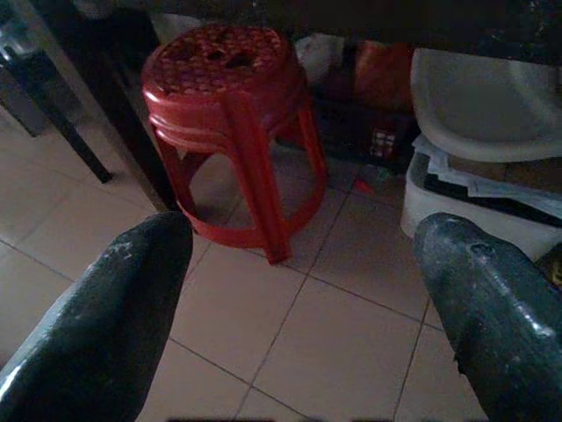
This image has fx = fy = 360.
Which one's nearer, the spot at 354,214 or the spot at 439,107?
The spot at 439,107
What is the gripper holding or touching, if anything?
The gripper is open and isn't holding anything.
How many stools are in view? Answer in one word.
One
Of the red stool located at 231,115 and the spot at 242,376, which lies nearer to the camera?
The red stool located at 231,115
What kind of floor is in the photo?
The floor is covered in light-coloured square tiles.
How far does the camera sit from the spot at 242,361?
774 millimetres
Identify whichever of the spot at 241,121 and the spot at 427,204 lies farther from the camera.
The spot at 427,204
